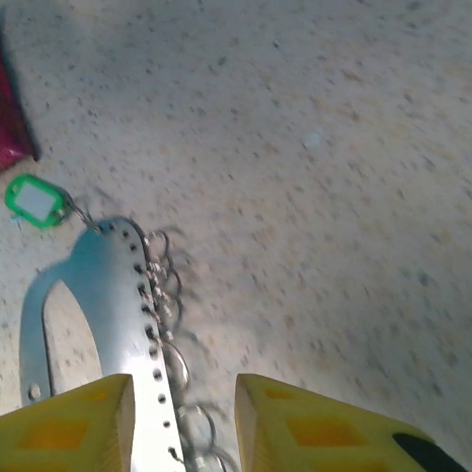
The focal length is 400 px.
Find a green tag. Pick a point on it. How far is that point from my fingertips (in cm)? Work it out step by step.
Where the fingertips would meet: at (184, 394), depth ≈ 9.3 cm
Green tag: at (31, 198), depth ≈ 22.2 cm
Forward = object depth - fingertip depth = 22.2 - 9.3 = 12.9 cm
Right of the fingertips ≈ -8.4 cm
Down from the fingertips ≈ -6.2 cm
Distance = √(forward² + right² + down²) = √(12.9² + (-8.4)² + (-6.2)²) = 16.6 cm
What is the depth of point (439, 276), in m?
0.15
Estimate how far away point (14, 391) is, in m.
0.20
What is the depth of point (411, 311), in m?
0.15
